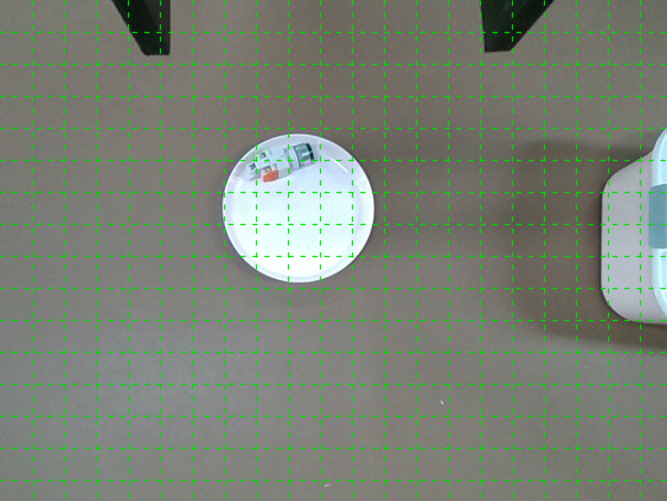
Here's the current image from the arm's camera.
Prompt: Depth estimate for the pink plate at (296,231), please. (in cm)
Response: Estimated at 65.6 cm.

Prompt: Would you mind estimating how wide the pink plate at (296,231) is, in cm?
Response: 18.6 cm, roughly.

